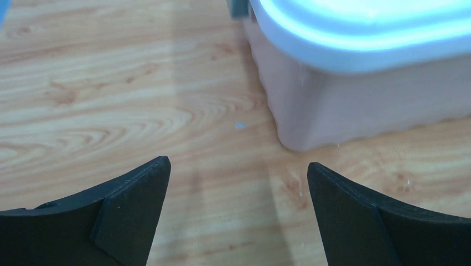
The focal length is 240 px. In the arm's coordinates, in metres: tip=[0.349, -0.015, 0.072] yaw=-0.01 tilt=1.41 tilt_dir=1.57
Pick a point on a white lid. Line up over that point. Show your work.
White lid: pixel (347, 36)
Where the gripper would land: (243, 194)
Error right in the picture ~ 0.042 m
Error up in the picture ~ 0.008 m
Picture right, in the arm's axes = (cos(yaw), sin(yaw)) = (cos(-0.01), sin(-0.01)) = (1.000, -0.010)
Picture up, in the arm's axes = (-sin(yaw), cos(yaw)) = (0.010, 1.000)
Move = error right * picture right + error up * picture up = 0.042 * (1.000, -0.010) + 0.008 * (0.010, 1.000) = (0.042, 0.008) m
New position = tip + move = (0.349, -0.015) + (0.042, 0.008) = (0.391, -0.007) m
Distance to move = sqrt(0.042**2 + 0.008**2) = 0.043 m
Lined up before moving (within 0.02 m)? 0.043 >= 0.02, so no
